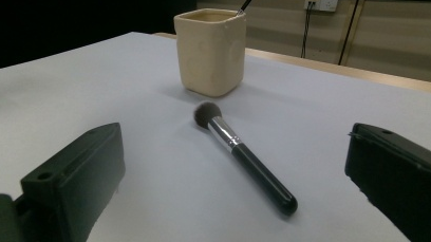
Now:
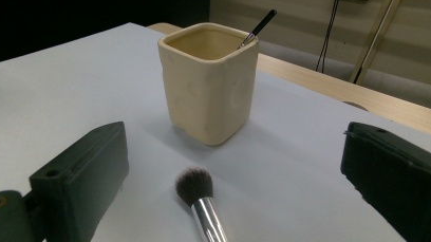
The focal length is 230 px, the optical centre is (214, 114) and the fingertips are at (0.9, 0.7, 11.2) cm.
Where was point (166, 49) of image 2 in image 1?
[179, 20]
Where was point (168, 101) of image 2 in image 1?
[180, 67]
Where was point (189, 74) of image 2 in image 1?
[199, 35]
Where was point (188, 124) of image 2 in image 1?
[197, 80]
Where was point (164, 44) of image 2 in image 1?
[178, 18]
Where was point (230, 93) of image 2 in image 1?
[229, 50]
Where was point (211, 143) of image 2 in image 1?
[216, 94]
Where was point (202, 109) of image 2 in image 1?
[209, 63]
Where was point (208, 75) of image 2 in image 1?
[213, 33]
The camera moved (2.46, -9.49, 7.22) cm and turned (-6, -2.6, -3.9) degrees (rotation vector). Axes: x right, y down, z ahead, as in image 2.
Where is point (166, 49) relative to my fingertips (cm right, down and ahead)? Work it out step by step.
Same point in image 1: (179, 20)
Lens distortion: small
Without the rotation = (179, 20) rotated by (6, 2.6, 3.9) degrees = (196, -11)
Parallax in y = -11 - 49 = -60 px
Pixels from centre = -11 - 114 = -125 px
Depth = (focal length × move down - pixels from centre × move ahead) / parallax = (230 × (-9.49) - (-125) × 7.22) / (-60) = (-2182.7 - (-902.5)) / (-60) = -1280.2 / (-60) = 21.3 cm
Right of the camera = (x - centre x) × depth / focal length = (166 - 214) × 21.3 / 230 = -4.4 cm
Down from the camera = (y - centre y) × depth / focal length = (49 - 114) × 21.3 / 230 = -6.0 cm
Offset = (right, down, depth) - fingertips = (-4.4, -6.0, 21.3) - (0.9, 0.7, 11.2) = (-5.3, -6.7, 10.1) cm
Is that point where the fingertips would close? no
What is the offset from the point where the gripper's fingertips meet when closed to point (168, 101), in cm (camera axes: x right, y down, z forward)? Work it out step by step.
Same point in image 1: (180, 67)
Lens distortion: small
Without the rotation = (180, 67) rotated by (6, 2.6, 3.9) degrees = (194, 40)
Parallax in y = 40 - 101 = -61 px
Pixels from centre = 40 - 114 = -74 px
Depth = (focal length × move down - pixels from centre × move ahead) / parallax = (230 × (-9.49) - (-74) × 7.22) / (-61) = (-2182.7 - (-534.28)) / (-61) = -1648.42 / (-61) = 27.0 cm
Right of the camera = (x - centre x) × depth / focal length = (168 - 214) × 27.0 / 230 = -5.4 cm
Down from the camera = (y - centre y) × depth / focal length = (101 - 114) × 27.0 / 230 = -1.5 cm
Offset = (right, down, depth) - fingertips = (-5.4, -1.5, 27.0) - (0.9, 0.7, 11.2) = (-6.3, -2.2, 15.8) cm
Is that point where the fingertips would close? no
